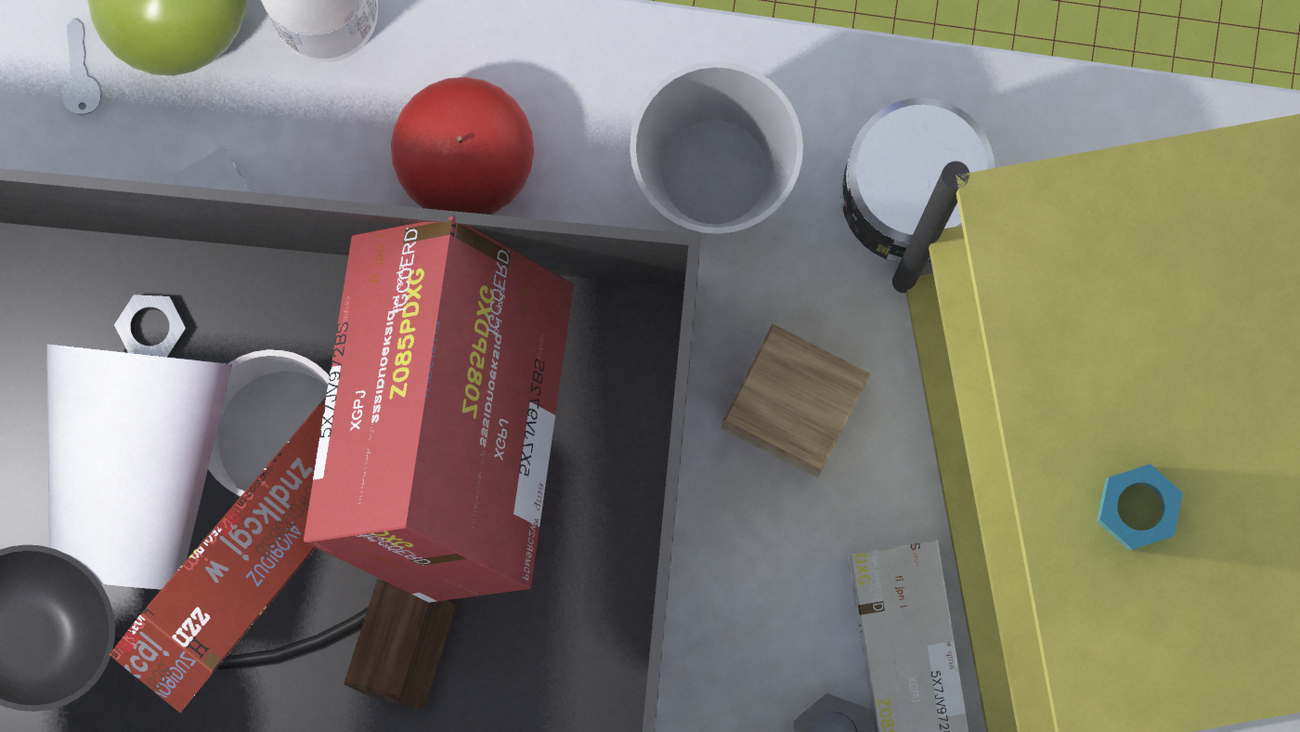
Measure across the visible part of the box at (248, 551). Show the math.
True size ≈ 4.3 cm
Edge pixels: (216, 525), (286, 583)
Size in the image = √((286 - 216)² + (583 - 525)²) = 91 px
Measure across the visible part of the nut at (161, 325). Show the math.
True size ≈ 3.6 cm
Edge pixels: (117, 321), (187, 328)
Size in the image = √((187 - 117)² + (328 - 321)²) = 70 px
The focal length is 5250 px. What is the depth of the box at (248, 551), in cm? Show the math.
Distance from the camera = focal length × true size / size in the image = 5250 × 4.3 / 91 = 248.1 cm
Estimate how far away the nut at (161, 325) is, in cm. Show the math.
Distance from the camera = focal length × true size / size in the image = 5250 × 3.6 / 70 = 270.0 cm
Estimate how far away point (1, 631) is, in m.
2.55
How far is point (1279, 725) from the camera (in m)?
2.71
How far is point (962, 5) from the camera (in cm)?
362.9
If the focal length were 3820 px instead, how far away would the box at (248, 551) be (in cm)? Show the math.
Distance from the camera = focal length × true size / size in the image = 3820 × 4.3 / 91 = 180.5 cm
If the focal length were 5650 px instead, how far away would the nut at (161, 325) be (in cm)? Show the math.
Distance from the camera = focal length × true size / size in the image = 5650 × 3.6 / 70 = 290.6 cm
